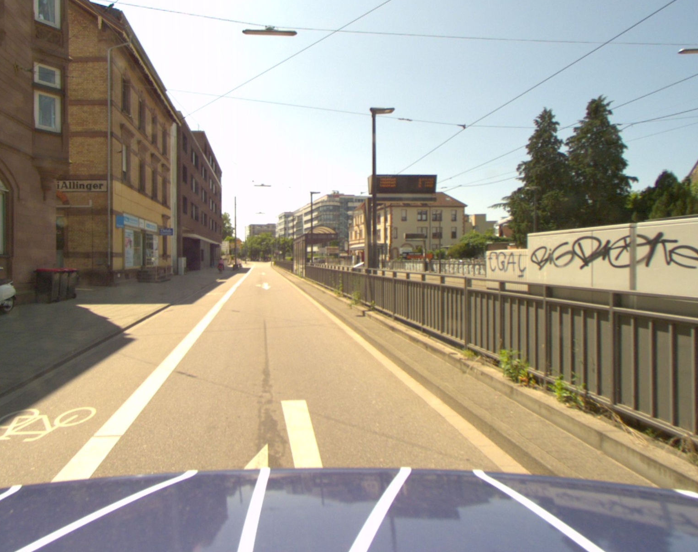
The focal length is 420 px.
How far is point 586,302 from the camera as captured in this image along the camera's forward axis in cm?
368

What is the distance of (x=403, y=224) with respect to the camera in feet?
272

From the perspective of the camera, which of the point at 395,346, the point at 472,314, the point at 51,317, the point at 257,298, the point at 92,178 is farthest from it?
the point at 92,178

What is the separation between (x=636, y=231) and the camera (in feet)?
139

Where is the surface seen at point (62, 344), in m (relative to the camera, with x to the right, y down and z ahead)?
(-5.36, 1.29, 6.86)

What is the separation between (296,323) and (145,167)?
1930cm

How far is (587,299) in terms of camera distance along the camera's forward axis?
3682mm

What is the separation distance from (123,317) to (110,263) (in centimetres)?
968

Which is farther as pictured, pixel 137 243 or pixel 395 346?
pixel 137 243

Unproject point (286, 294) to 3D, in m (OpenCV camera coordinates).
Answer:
(-2.75, 0.77, 17.05)

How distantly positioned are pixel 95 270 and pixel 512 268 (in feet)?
63.5

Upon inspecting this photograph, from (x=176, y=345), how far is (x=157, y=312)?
4.52 m

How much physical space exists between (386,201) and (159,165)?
73.8 ft

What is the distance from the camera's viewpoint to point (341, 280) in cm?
1319

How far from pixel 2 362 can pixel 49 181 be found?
29.1 feet

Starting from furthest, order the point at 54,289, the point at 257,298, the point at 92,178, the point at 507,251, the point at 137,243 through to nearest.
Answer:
1. the point at 507,251
2. the point at 137,243
3. the point at 92,178
4. the point at 257,298
5. the point at 54,289

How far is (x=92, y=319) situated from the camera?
952 cm

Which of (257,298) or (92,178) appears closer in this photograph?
(257,298)

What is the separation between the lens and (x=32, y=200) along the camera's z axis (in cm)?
1112

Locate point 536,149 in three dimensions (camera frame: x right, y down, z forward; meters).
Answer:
(17.71, -12.65, 45.42)

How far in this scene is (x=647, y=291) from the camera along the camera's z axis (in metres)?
3.27

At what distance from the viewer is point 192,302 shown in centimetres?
1446

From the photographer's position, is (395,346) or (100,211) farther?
(100,211)
